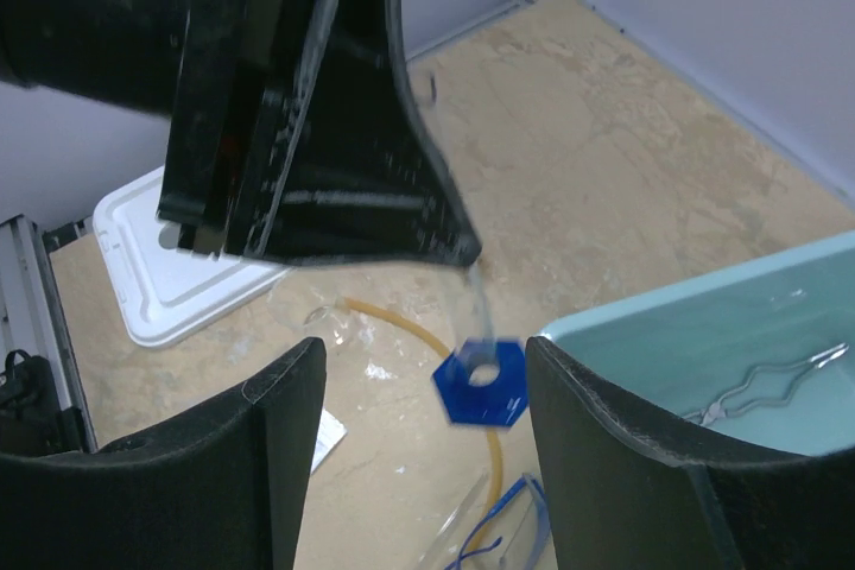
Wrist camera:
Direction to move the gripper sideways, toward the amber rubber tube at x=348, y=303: left.
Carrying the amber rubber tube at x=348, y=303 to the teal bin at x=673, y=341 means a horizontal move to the right in the frame.
